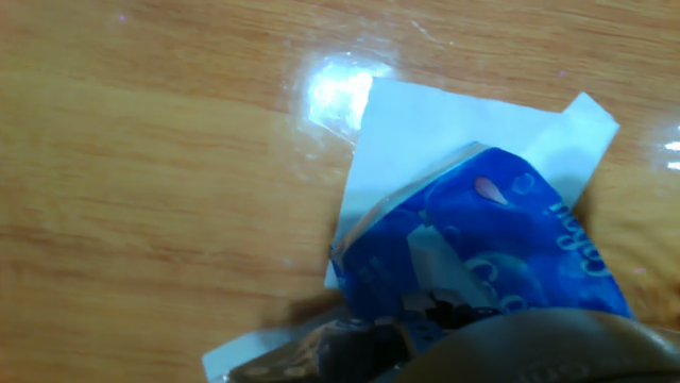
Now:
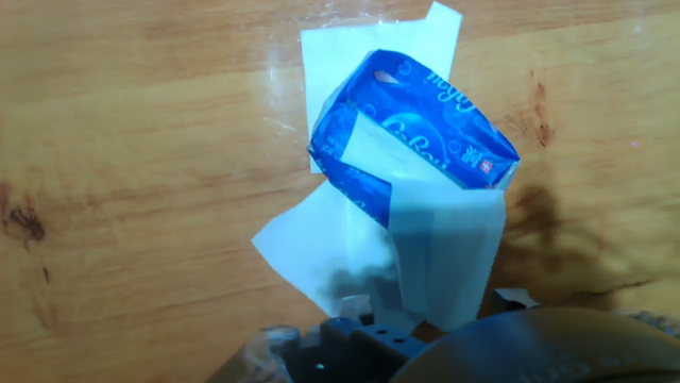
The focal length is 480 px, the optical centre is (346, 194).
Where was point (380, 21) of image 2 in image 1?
[497, 98]
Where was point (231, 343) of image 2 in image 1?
out of view
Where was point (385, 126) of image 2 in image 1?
[469, 267]
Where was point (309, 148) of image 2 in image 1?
[335, 258]
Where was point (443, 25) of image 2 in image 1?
[588, 129]
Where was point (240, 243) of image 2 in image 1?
[185, 355]
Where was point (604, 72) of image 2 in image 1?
out of view
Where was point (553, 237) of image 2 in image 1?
out of view
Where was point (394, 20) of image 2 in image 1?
[517, 102]
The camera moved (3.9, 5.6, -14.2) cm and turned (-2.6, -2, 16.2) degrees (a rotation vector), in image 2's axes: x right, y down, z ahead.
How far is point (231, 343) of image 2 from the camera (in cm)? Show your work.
Same point in image 1: out of view, so can't triangulate
Estimated depth ≈ 42.7 cm
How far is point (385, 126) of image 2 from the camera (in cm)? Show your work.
Same point in image 1: (469, 267)
Lens distortion: small
Corrected for the turn = (469, 267) rotated by (2.6, 2, -16.2) degrees = (499, 206)
Shift in x = 499 − 385 = 114 px
Pixels from centre = 499 − 346 = 153 px
Depth = (focal length × move right − pixels from centre × move ahead) ÷ shift = (480 × 3.9 − 153 × (-14.2)) ÷ 114 = (1872 − (-2172.6)) ÷ 114 = 4044.6 ÷ 114 = 35.5 cm
